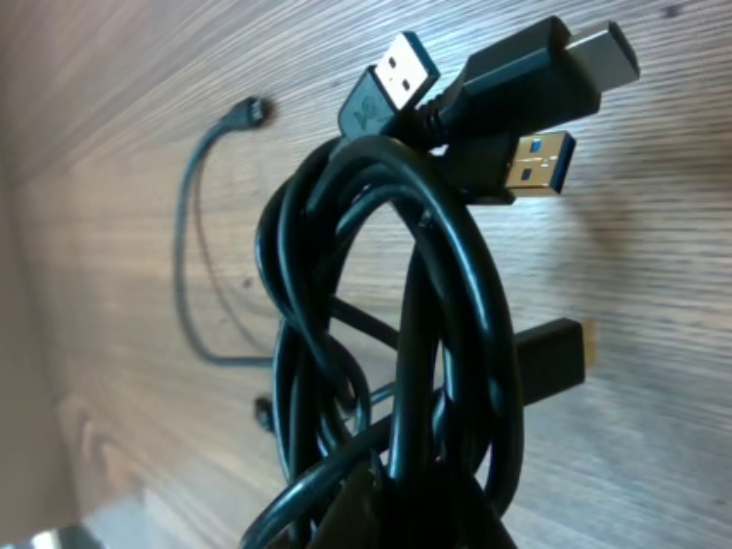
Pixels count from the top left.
Q1. How far off is pixel column 588, row 235 from whoever took this picture?
A1. 18.1 centimeters or so.

Q2. Of pixel column 88, row 167 and pixel column 79, row 337, which has the smaller depth?
A2. That would be pixel column 88, row 167.

Q3. I want to know how far pixel column 588, row 235 is from pixel column 88, row 167.
A3. About 50.1 centimeters.

Q4. Looking at this photo, what's the depth of pixel column 633, row 331?
A4. 17.4 centimeters, roughly.

Q5. How far away from the viewer does pixel column 258, row 105 sit?
A5. Around 31.2 centimeters.

Q6. Compute the depth of pixel column 83, row 76 in camera coordinates.
A6. The camera is 51.3 centimeters from pixel column 83, row 76.

Q7. How far away from the viewer does pixel column 367, row 467 sit?
A7. About 8.8 centimeters from the camera.

